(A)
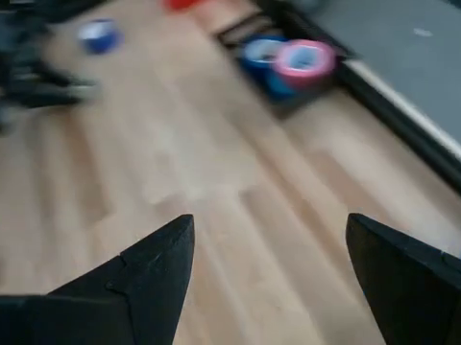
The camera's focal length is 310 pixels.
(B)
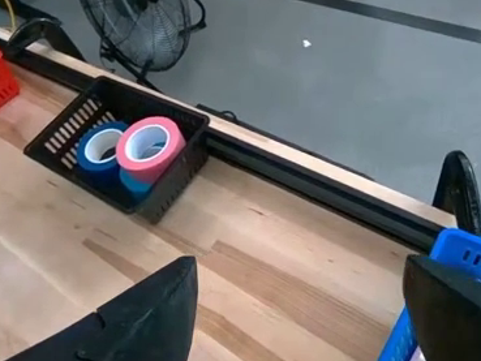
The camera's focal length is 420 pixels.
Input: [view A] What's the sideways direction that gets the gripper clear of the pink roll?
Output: left
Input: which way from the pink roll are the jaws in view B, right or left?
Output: right
